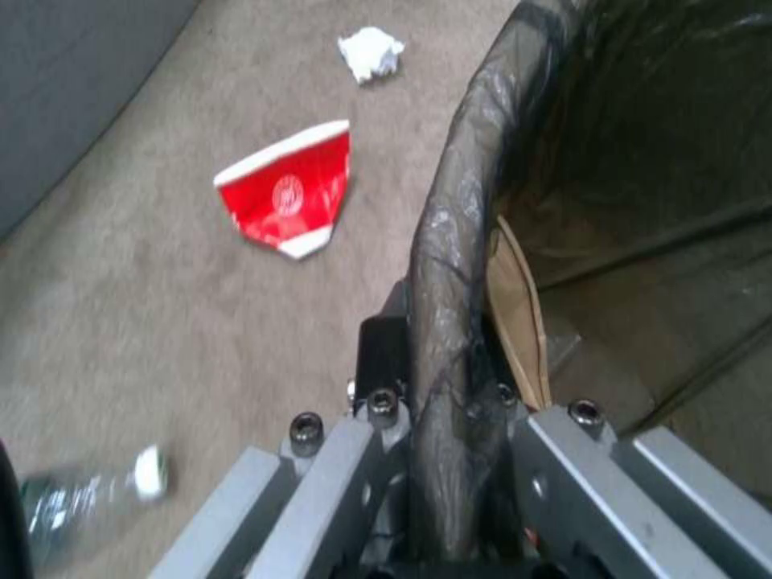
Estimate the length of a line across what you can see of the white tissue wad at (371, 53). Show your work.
True span ≈ 9.6 cm
Opposite edges: (346, 64), (400, 41)
Apparent span = √((400 − 346)² + (64 − 41)²) = 59 px
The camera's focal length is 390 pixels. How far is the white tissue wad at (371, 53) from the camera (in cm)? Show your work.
Depth = focal length × true span / apparent span = 390 × 9.6 / 59 = 63.5 cm
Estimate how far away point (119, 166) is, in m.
0.546
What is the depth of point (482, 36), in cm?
74.2
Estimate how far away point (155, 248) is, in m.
0.494
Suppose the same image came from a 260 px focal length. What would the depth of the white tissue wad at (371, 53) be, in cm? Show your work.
Depth = focal length × true span / apparent span = 260 × 9.6 / 59 = 42.3 cm
